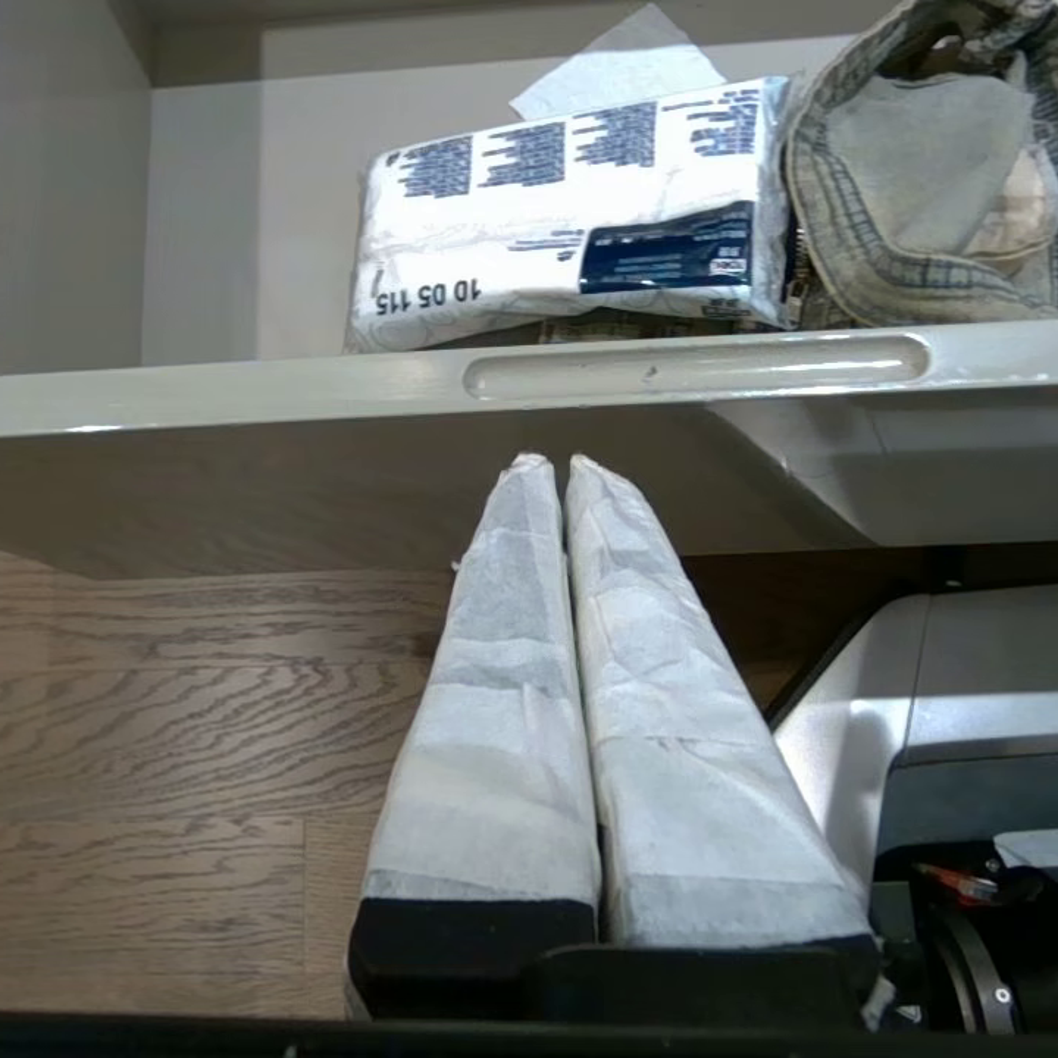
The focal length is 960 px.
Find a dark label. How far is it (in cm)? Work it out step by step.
Position in the image: (691, 252)
Opposite edges: (585, 252), (752, 243)
Apparent size = √((752 − 585)² + (252 − 243)²) = 167 px
Physical size ≈ 6.9 cm
Distance = focal length × physical size / apparent size = 960 × 6.9 / 167 = 39.7 cm
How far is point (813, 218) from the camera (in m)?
0.39
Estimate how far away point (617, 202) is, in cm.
41.7
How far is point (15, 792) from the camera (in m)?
0.86
